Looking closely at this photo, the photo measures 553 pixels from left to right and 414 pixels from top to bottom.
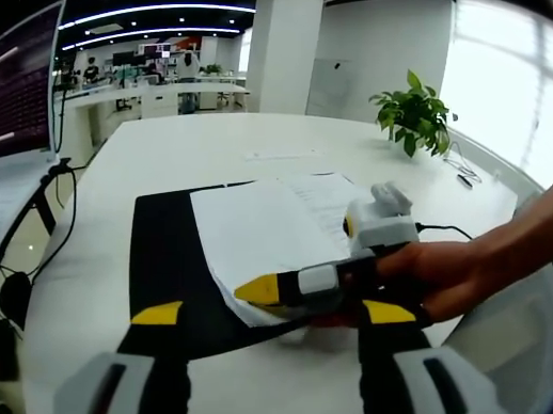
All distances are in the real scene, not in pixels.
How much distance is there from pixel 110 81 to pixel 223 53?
4.06 metres

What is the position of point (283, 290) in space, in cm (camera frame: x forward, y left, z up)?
(19.2, -0.6, -7.5)

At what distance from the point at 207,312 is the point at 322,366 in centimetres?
13.9

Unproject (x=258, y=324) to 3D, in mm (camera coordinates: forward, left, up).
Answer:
(218, 19, -127)

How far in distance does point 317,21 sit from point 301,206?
315.6 centimetres

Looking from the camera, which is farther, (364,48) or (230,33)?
(230,33)

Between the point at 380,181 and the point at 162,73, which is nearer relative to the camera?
the point at 380,181

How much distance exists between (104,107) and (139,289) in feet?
11.59

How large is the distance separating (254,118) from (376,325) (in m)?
1.05

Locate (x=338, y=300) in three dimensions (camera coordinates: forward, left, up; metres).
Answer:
(0.185, -0.056, -0.084)

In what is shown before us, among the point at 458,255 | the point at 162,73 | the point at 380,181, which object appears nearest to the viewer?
the point at 458,255

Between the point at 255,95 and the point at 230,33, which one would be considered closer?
the point at 255,95

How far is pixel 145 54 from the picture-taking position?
130.76 inches

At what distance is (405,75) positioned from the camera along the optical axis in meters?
2.05

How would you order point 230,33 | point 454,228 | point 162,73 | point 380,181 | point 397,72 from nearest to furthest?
point 454,228 → point 380,181 → point 397,72 → point 162,73 → point 230,33

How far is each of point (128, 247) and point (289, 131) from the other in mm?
757

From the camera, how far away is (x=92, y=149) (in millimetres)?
2038

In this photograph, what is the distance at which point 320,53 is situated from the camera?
3095 millimetres

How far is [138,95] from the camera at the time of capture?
5.808 ft

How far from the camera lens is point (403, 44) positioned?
1904 mm

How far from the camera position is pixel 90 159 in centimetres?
202.0

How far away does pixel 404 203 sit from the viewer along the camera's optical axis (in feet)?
0.65

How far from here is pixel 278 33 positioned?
2.21 metres
